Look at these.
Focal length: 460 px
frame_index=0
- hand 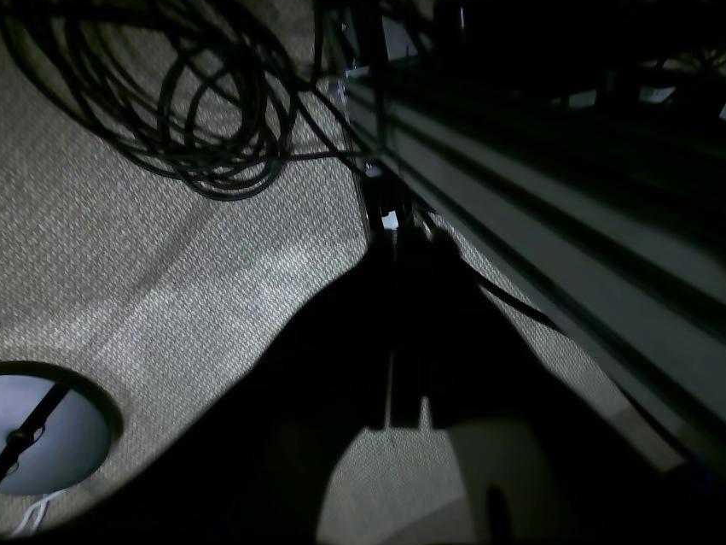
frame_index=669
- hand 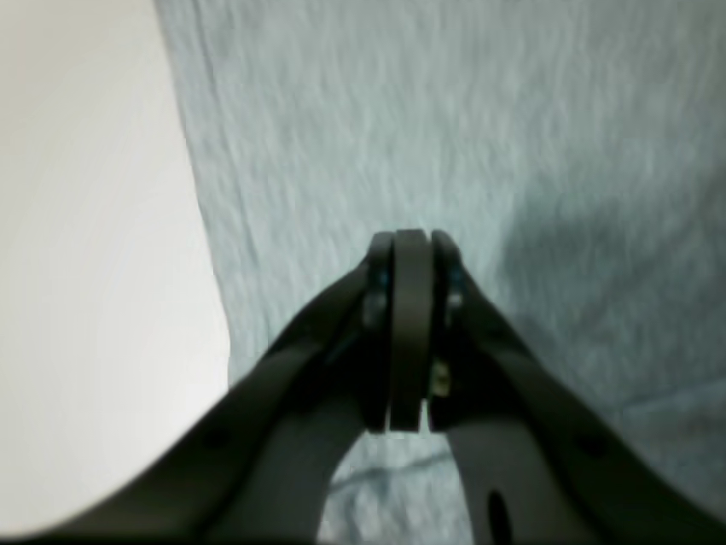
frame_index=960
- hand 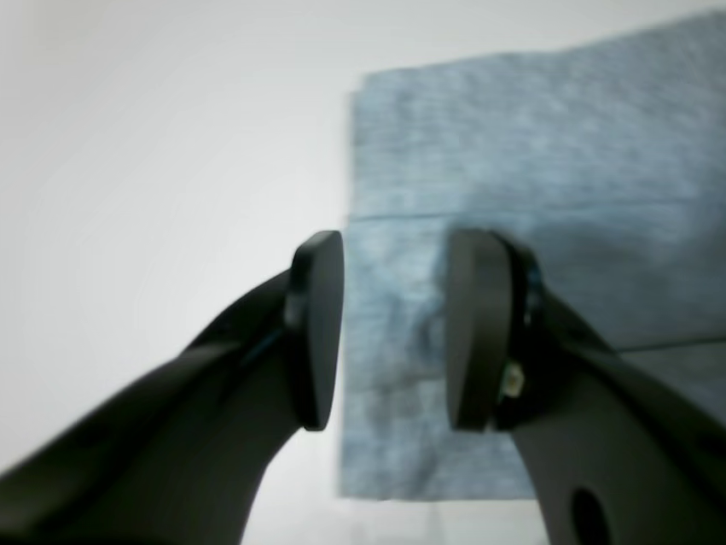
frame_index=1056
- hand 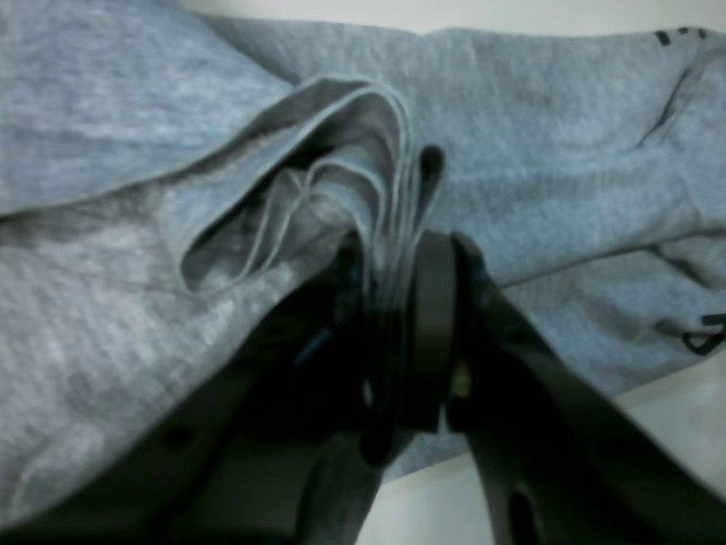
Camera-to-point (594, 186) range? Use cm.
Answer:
roughly 22.5 centimetres
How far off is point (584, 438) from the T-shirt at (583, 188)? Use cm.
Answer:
roughly 19.6 centimetres
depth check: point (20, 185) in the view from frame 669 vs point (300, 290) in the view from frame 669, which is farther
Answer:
point (20, 185) in the view from frame 669
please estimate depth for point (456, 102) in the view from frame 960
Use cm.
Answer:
roughly 20.0 centimetres
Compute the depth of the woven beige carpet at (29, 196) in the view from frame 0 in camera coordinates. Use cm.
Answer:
roughly 52.5 centimetres
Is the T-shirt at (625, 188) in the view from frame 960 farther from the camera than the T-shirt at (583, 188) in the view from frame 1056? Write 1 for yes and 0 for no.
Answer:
0
